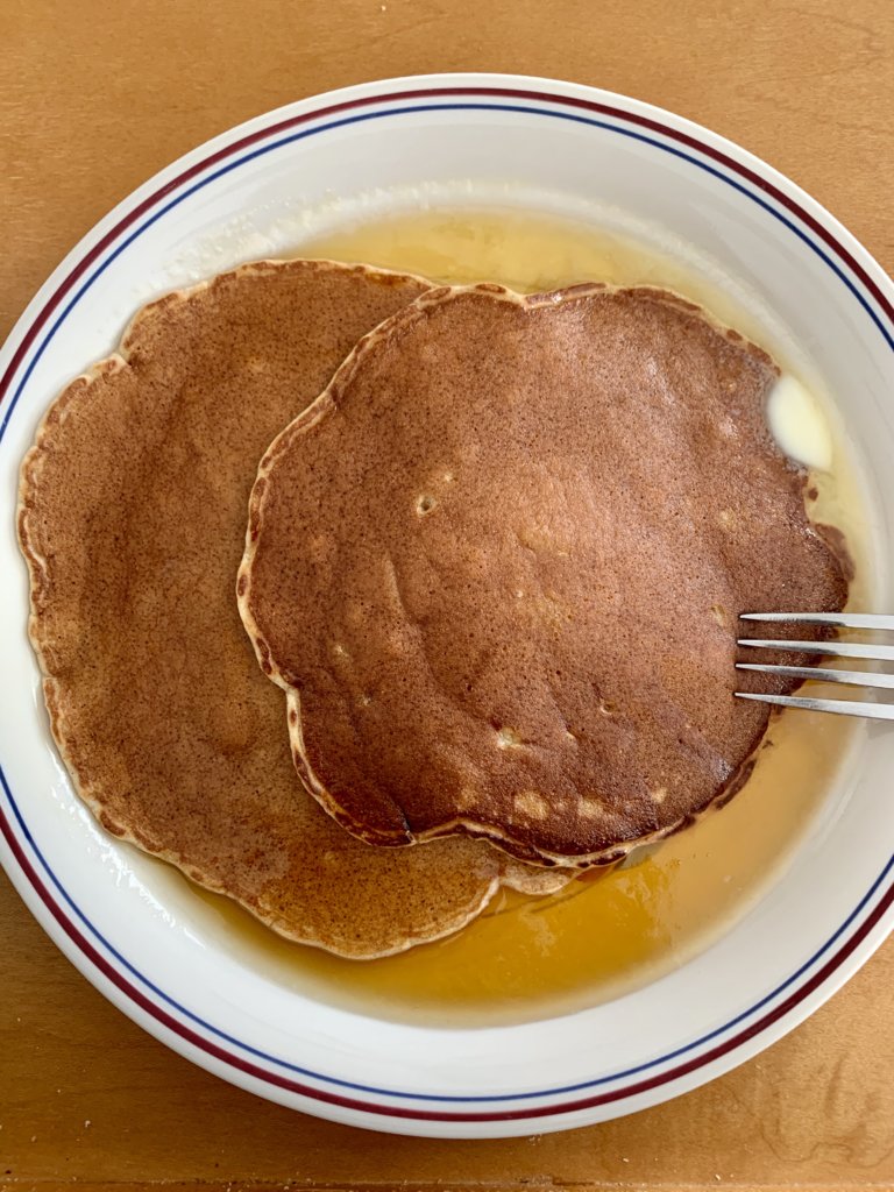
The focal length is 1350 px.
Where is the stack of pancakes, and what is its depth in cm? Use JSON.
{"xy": [406, 589], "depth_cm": 31.3}
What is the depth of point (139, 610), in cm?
32.0
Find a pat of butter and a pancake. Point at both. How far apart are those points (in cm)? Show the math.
Pat of butter: pixel (799, 425), depth ≈ 33.1 cm
Pancake: pixel (182, 614), depth ≈ 32.0 cm
Offset across the image ≈ 15.7 cm
Depth offset = 33.1 − 32.0 = 1.1 cm
Total distance = √(offset across the image² + depth offset²) = √(15.7² + 1.1²) = 15.7 cm
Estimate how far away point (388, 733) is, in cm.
31.5
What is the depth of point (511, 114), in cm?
31.9
